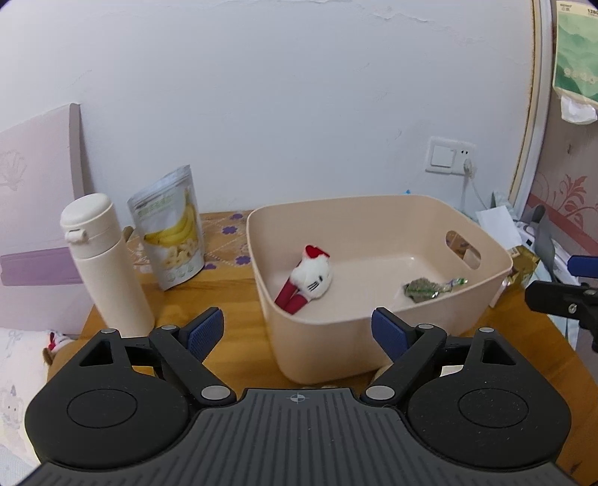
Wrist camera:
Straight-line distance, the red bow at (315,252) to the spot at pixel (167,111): 15.2 inches.
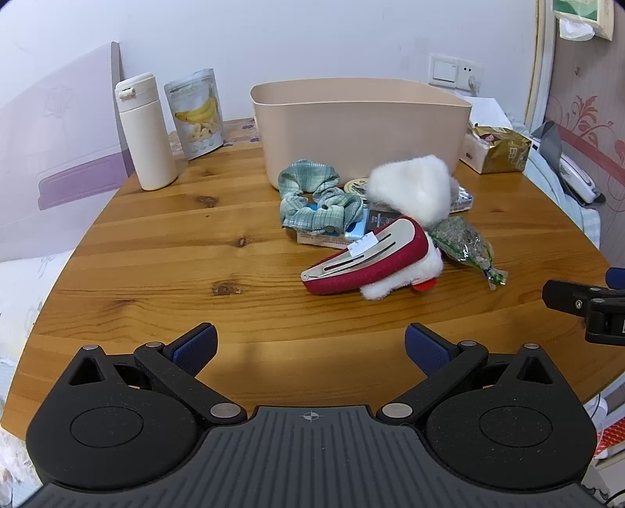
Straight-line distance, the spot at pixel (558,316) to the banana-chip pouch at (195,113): 22.9 inches.
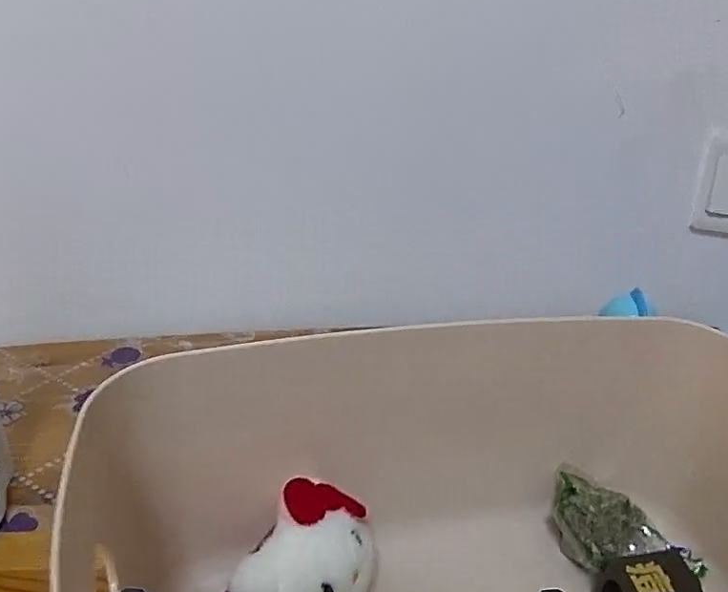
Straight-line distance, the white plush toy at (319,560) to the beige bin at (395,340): 3.6 inches.
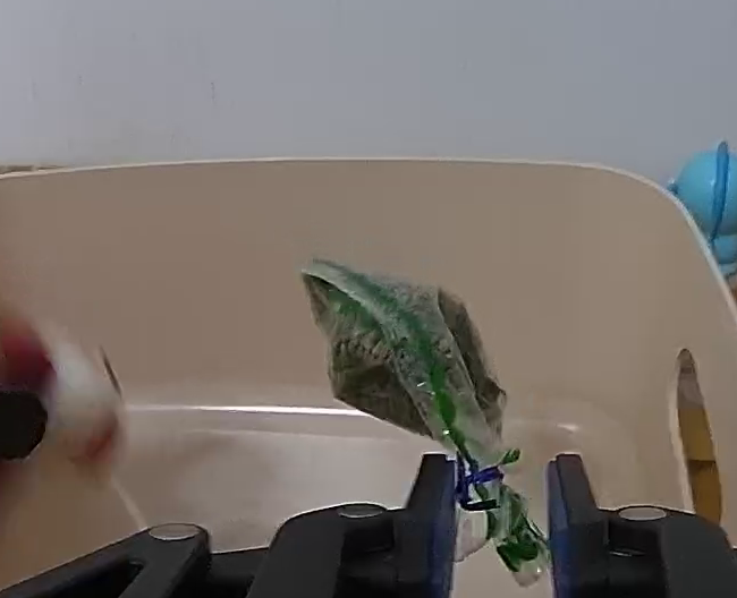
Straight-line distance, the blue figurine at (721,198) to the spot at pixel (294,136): 10.9 inches.
